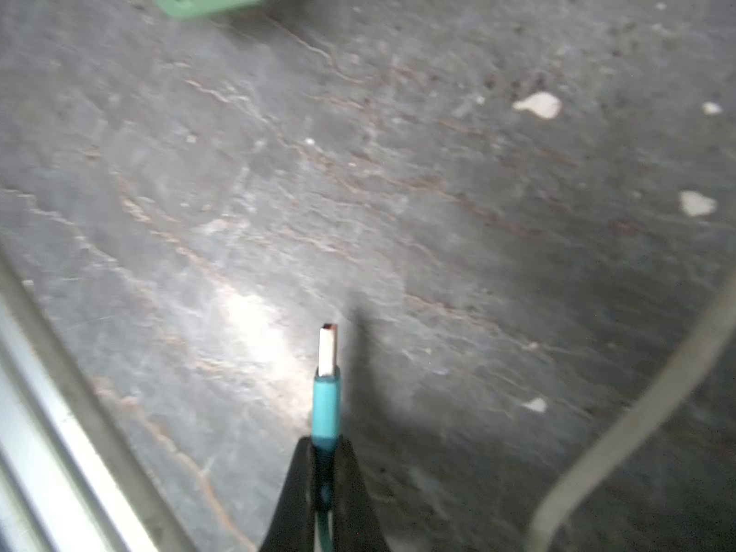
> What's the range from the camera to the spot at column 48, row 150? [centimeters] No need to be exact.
13 cm
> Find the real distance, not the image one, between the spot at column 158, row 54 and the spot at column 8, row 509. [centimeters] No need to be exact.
20 cm
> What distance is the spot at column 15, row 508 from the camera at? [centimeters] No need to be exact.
12 cm
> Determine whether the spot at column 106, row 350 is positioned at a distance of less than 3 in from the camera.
No
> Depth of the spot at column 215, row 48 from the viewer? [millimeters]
123 mm
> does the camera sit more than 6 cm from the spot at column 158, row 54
Yes
